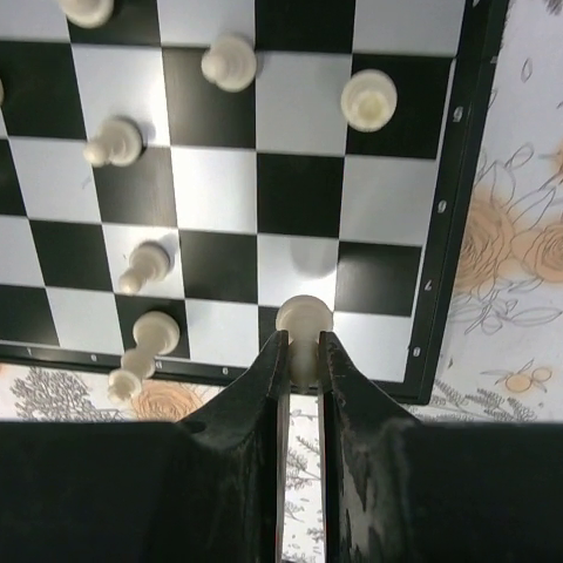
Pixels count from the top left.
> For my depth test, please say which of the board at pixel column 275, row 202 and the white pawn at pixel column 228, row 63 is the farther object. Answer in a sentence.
Of the board at pixel column 275, row 202 and the white pawn at pixel column 228, row 63, the more distant from the viewpoint is the board.
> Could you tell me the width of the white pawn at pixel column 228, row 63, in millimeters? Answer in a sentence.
To fit around the white pawn at pixel column 228, row 63, the fingers should spread 15 mm.
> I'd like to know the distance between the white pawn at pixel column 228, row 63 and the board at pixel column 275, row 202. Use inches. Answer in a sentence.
Taking depth into account, the white pawn at pixel column 228, row 63 and the board at pixel column 275, row 202 are 2.0 in apart.
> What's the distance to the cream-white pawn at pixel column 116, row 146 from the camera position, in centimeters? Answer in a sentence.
Measured from the camera, the cream-white pawn at pixel column 116, row 146 is 15.5 cm away.
